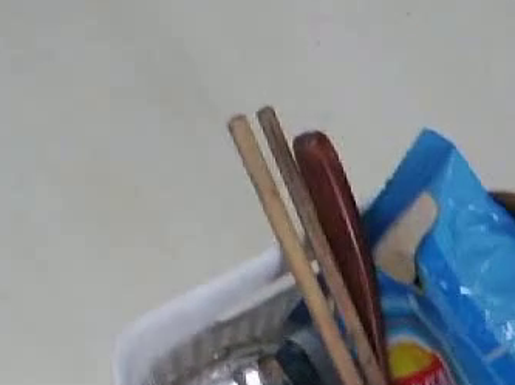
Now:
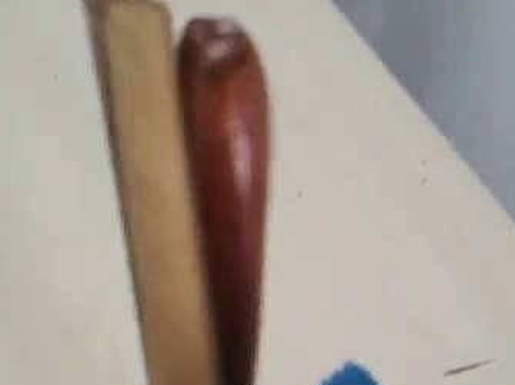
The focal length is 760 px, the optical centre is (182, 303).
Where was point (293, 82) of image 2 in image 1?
out of view
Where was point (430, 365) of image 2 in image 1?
[510, 148]
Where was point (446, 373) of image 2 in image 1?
out of view
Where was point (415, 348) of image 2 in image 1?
[498, 136]
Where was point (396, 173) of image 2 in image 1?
out of view
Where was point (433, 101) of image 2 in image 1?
out of view
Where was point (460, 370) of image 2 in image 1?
out of view
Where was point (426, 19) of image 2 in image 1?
out of view
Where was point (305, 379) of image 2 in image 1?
hidden
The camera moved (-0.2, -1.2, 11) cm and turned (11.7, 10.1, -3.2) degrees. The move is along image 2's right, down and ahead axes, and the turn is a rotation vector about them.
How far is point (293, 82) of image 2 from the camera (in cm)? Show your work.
Match in image 1: out of view, so can't triangulate
Depth ≈ 34.6 cm
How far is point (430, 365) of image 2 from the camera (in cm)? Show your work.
Match in image 1: (510, 148)
Lens distortion: small
Corrected for the turn = (510, 148) rotated by (-11.7, -10.1, 3.2) degrees = (360, 323)
Disparity in x = 360 − 430 = -70 px
Pixels from centre = 360 − 182 = 178 px
Depth = (focal length × move right − pixels from centre × move ahead) ÷ disparity = (760 × (-0.2) − 178 × 11) ÷ (-70) = (-152 − 1958) ÷ (-70) = -2110 ÷ (-70) = 30.1 cm
